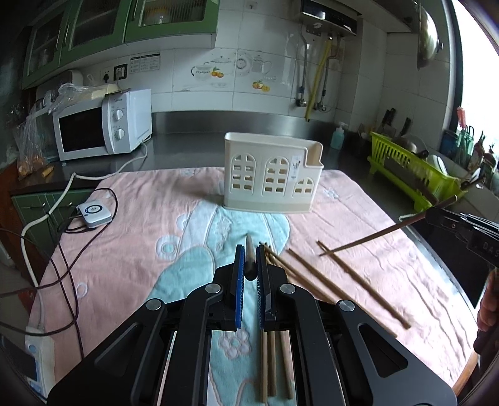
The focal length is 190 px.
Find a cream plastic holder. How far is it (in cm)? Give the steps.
Pixel: (273, 174)
Endpoints: (225, 170), (320, 176)
Span in pixels = √((320 − 225)² + (176 − 170)²) = 95 px
Actual span ≈ 18.8 cm
Depth = focal length × actual span / span in pixels = 190 × 18.8 / 95 = 37.6 cm
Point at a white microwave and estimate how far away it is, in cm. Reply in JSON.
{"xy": [109, 124], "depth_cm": 53.5}
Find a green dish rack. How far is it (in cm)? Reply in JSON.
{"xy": [409, 160], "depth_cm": 53.4}
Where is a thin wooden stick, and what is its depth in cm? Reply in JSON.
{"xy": [347, 268], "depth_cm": 28.2}
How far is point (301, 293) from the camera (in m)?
0.07
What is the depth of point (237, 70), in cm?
84.5
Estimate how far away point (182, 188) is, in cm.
44.2
